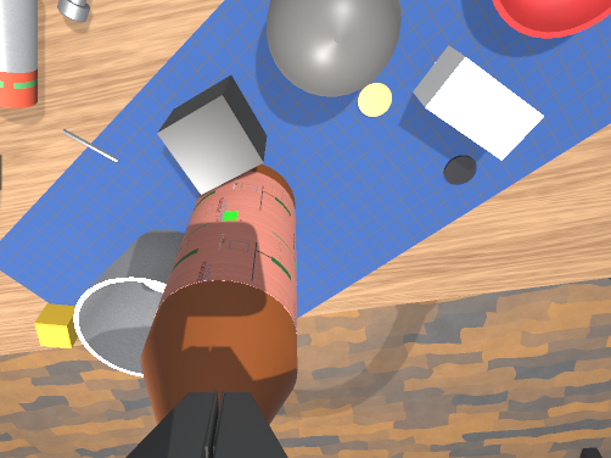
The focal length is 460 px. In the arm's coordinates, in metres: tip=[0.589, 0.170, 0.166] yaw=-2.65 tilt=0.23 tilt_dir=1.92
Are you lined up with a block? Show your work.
Block: pixel (214, 135)
Spot straight below the gripper: (264, 121)
Gap right in the picture ≈ -0.026 m
Gap up in the picture ≈ 0.007 m, ignoring height (the point only appears below the landing spot because of the viewpoint)
Picture right, in the arm's axes = (cos(yaw), sin(yaw)) = (cos(-2.65), sin(-2.65)) = (-0.882, -0.472)
Picture up, in the arm's axes = (-sin(yaw), cos(yaw)) = (0.472, -0.882)
Move = gap right * picture right + gap up * picture up = -0.026 * (-0.882, -0.472) + 0.007 * (0.472, -0.882) = (0.026, 0.006) m
Goal = tip + move = (0.589, 0.170) + (0.026, 0.006) = (0.615, 0.176) m
Length of the move = sqrt(0.026^2 + 0.006^2) = 0.027 m
Lined up (within 0.02 m)? 0.027 >= 0.02, so no
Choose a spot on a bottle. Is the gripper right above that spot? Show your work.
Bottle: pixel (230, 300)
Spot straight below the gripper: (264, 121)
Gap right in the picture ≈ -0.008 m
Gap up in the picture ≈ -0.028 m
Picture right, in the arm's axes = (cos(yaw), sin(yaw)) = (cos(-2.65), sin(-2.65)) = (-0.882, -0.472)
Picture up, in the arm's axes = (-sin(yaw), cos(yaw)) = (0.472, -0.882)
Move = gap right * picture right + gap up * picture up = -0.008 * (-0.882, -0.472) + (-0.028) * (0.472, -0.882) = (-0.006, 0.028) m
Goal = tip + move = (0.589, 0.170) + (-0.006, 0.028) = (0.583, 0.198) m
Length of the move = sqrt((-0.006)^2 + 0.028^2) = 0.029 m
Lined up (within 0.02 m)? 0.029 >= 0.02, so no
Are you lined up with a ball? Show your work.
Ball: pixel (334, 24)
Spot straight below the gripper: (264, 121)
Gap right in the picture ≈ 0.034 m
Gap up in the picture ≈ 0.066 m
Picture right, in the arm's axes = (cos(yaw), sin(yaw)) = (cos(-2.65), sin(-2.65)) = (-0.882, -0.472)
Picture up, in the arm's axes = (-sin(yaw), cos(yaw)) = (0.472, -0.882)
Move = gap right * picture right + gap up * picture up = 0.034 * (-0.882, -0.472) + 0.066 * (0.472, -0.882) = (0.001, -0.074) m
Goal = tip + move = (0.589, 0.170) + (0.001, -0.074) = (0.590, 0.096) m
Length of the move = sqrt(0.001^2 + (-0.074)^2) = 0.074 m
Lined up (within 0.02 m)? 0.074 >= 0.02, so no
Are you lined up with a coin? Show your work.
Coin: pixel (374, 99)
Spot straight below the gripper: (264, 121)
Gap right in the picture ≈ 0.068 m
Gap up in the picture ≈ 0.016 m
Picture right, in the arm's axes = (cos(yaw), sin(yaw)) = (cos(-2.65), sin(-2.65)) = (-0.882, -0.472)
Picture up, in the arm's axes = (-sin(yaw), cos(yaw)) = (0.472, -0.882)
Move = gap right * picture right + gap up * picture up = 0.068 * (-0.882, -0.472) + 0.016 * (0.472, -0.882) = (-0.052, -0.046) m
Goal = tip + move = (0.589, 0.170) + (-0.052, -0.046) = (0.537, 0.124) m
Length of the move = sqrt((-0.052)^2 + (-0.046)^2) = 0.069 m
Lined up (within 0.02 m)? 0.069 >= 0.02, so no
